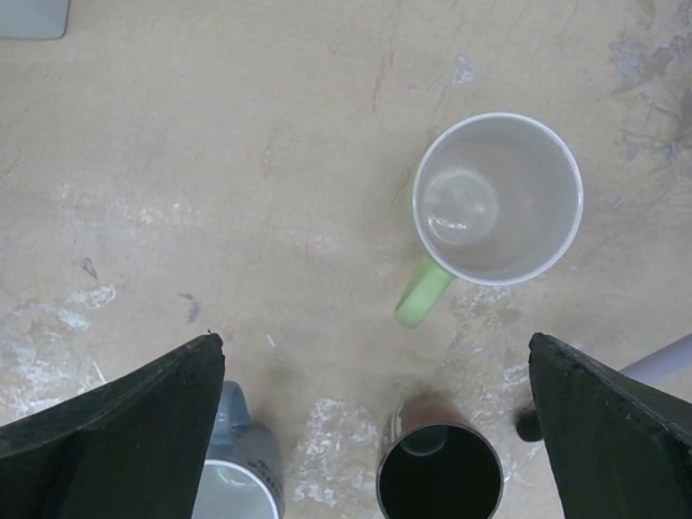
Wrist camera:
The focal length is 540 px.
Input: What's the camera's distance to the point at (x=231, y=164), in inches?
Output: 13.9
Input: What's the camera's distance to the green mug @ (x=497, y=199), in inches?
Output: 13.4
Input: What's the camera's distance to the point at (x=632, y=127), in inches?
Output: 13.6
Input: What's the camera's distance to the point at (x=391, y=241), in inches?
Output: 13.9
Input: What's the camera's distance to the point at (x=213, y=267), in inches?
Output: 14.0
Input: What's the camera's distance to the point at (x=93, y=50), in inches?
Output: 13.8
